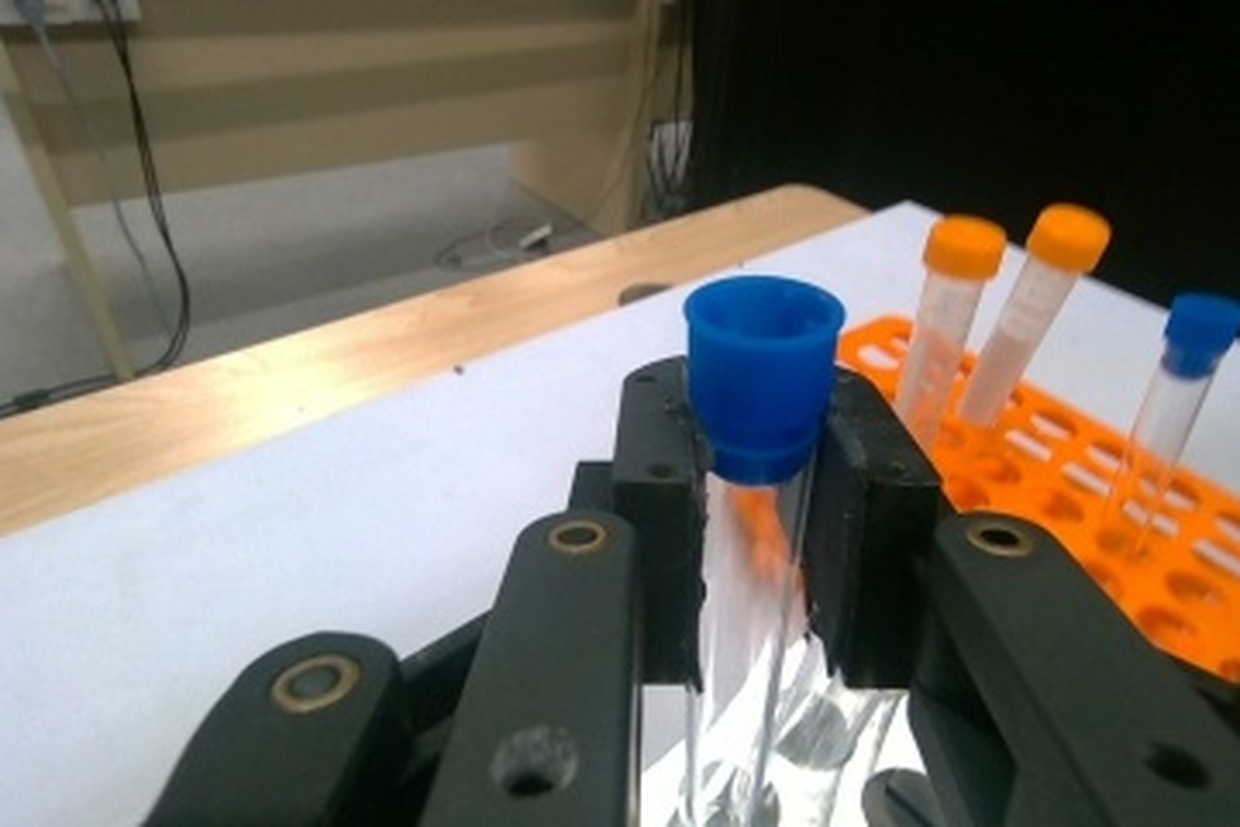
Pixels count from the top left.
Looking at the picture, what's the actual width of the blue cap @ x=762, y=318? approximately 0.016 metres
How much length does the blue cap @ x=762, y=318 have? approximately 0.025 metres
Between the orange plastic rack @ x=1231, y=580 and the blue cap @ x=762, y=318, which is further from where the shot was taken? the orange plastic rack
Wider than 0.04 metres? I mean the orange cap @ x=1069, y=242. no
